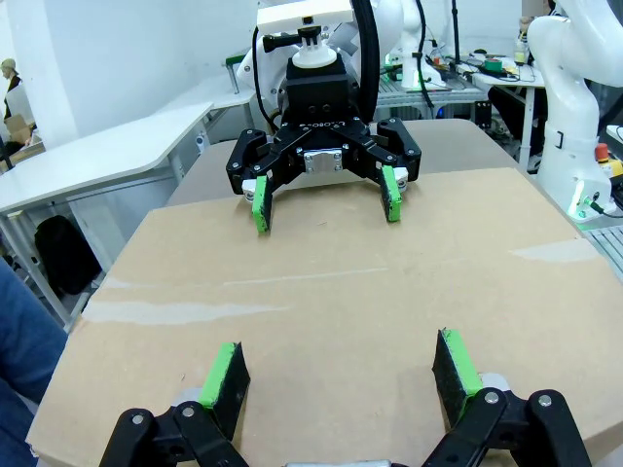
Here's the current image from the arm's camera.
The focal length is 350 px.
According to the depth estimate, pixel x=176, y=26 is 228 cm from the camera.
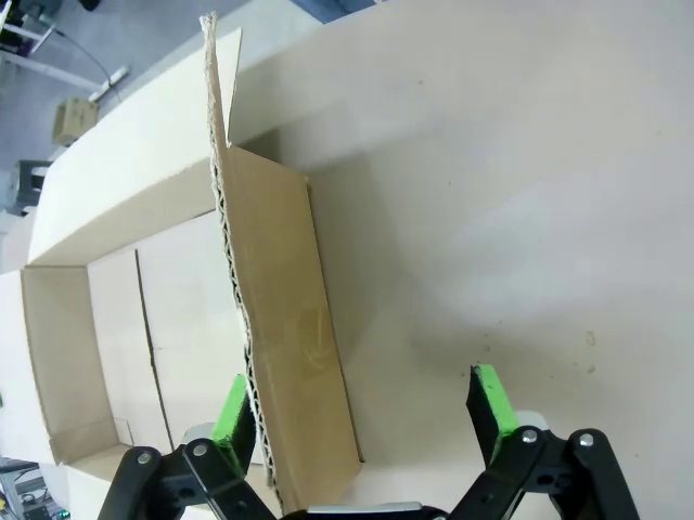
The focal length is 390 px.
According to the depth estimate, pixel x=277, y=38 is 134 cm from the camera.
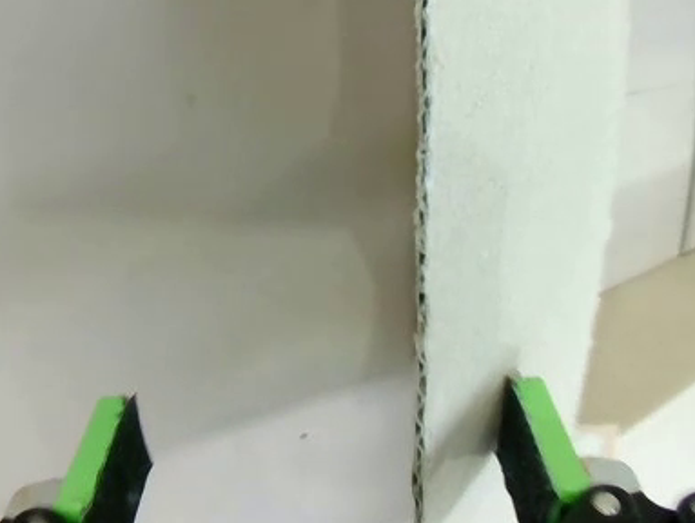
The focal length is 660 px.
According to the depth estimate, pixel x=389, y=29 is 26 cm from the camera.
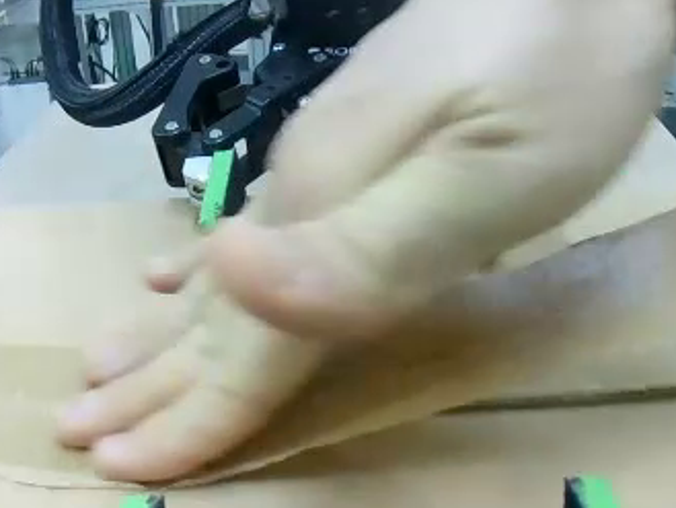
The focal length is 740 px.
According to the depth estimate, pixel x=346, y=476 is 30 cm from the camera.
